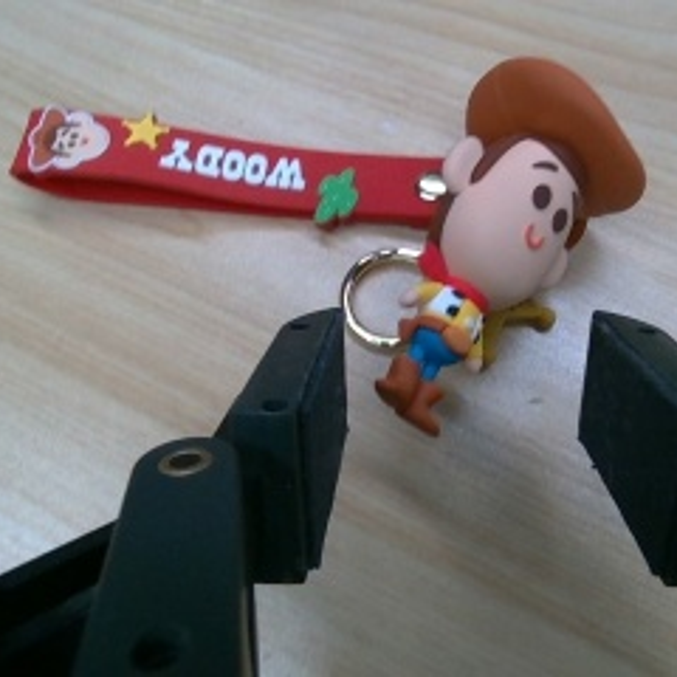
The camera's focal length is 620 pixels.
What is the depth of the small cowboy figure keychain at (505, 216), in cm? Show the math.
Actual size ≈ 6.7 cm
Endpoints: (382, 392), (592, 92)
Size in the image = √((592 - 382)² + (392 - 92)²) = 366 px
Depth = focal length × actual size / size in the image = 620 × 6.7 / 366 = 11.3 cm
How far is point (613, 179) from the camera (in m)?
0.122
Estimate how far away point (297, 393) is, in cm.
7.5
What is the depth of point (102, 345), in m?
0.135
